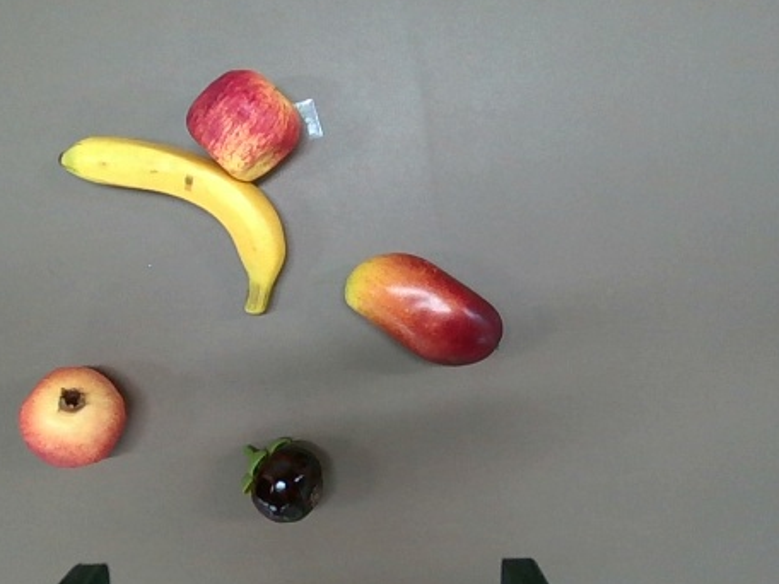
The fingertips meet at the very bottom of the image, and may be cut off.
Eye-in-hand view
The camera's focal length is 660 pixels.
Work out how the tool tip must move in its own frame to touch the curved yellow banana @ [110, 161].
167 mm left, 155 mm up, 333 mm forward
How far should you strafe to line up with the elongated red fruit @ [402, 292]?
46 mm right
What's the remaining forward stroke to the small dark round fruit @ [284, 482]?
343 mm
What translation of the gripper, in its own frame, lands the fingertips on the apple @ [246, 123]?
62 mm left, 175 mm up, 303 mm forward
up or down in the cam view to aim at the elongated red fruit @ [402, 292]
up
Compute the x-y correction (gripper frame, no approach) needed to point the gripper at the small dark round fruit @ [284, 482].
43 mm left, 89 mm down
